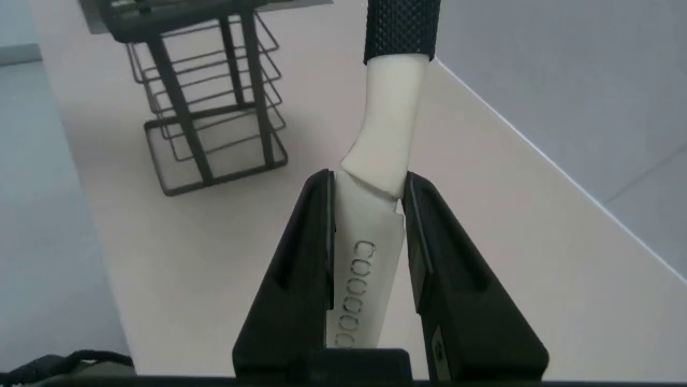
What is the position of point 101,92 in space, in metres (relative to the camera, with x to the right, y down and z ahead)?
(-0.351, -0.145, 0.509)

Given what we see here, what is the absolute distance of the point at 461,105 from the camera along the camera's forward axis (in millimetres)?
629

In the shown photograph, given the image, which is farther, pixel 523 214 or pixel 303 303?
pixel 523 214

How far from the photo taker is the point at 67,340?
101.6 centimetres

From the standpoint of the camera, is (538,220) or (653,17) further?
(538,220)

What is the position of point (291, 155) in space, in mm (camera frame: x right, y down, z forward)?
(-71, -52, 494)

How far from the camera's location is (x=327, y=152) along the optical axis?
0.51 meters

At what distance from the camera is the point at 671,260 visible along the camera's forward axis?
0.46 metres

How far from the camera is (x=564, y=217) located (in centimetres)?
52.7

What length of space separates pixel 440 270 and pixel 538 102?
560 millimetres

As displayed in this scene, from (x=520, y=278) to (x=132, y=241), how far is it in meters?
0.47

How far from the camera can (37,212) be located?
1.23 meters

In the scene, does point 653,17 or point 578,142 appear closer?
point 653,17

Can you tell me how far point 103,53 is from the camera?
1.840 feet

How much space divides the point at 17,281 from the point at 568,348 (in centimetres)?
146.6

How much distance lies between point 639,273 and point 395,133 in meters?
0.56

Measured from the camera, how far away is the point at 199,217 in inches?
16.44

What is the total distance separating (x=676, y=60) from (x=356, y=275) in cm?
49.4

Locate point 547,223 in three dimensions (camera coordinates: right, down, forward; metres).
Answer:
(0.305, 0.045, 0.516)

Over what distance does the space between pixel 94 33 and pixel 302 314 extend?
28.12 inches

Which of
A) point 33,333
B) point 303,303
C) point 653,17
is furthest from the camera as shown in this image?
point 33,333

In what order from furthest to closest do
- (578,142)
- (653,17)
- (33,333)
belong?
(33,333)
(578,142)
(653,17)

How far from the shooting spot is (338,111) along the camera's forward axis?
569 millimetres
